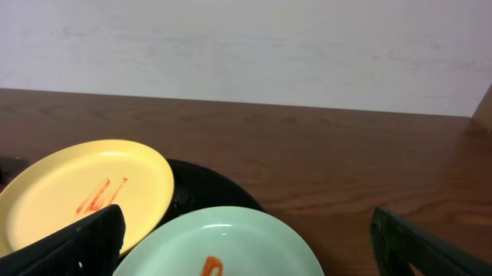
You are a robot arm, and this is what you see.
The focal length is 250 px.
How far does the yellow plate at (101, 172) sit to either side of the jaws in inches? Round it. 7 inches left.
If the hand keeps moving straight where it points, how far until the fingertips are level with the yellow plate at (101, 172) in inches? Round it. 8 inches.
